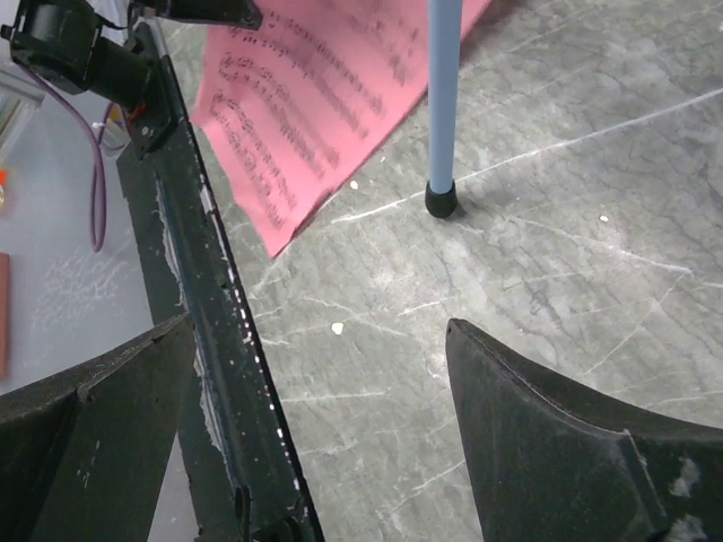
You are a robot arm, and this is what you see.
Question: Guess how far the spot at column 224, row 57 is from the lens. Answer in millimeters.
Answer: 495 mm

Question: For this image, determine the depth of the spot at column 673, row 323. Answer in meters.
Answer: 0.239 m

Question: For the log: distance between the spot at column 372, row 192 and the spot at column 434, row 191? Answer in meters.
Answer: 0.073 m

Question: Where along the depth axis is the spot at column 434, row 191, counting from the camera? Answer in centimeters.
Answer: 29.4 cm

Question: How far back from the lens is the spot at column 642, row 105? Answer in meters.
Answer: 0.264 m

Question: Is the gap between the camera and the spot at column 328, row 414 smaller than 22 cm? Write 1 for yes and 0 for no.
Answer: 0

